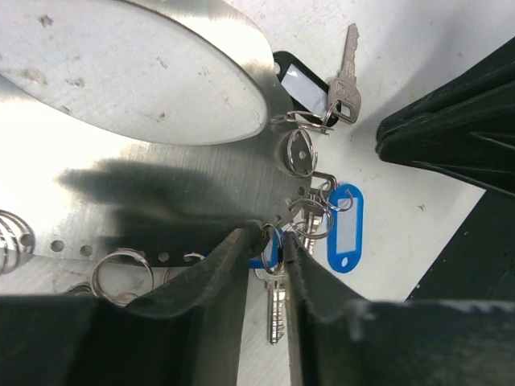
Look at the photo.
Is the blue tag at (344, 239) at a distance of less than 3in from the tips of the gripper fingers? Write 1 for yes and 0 for no. Answer: 1
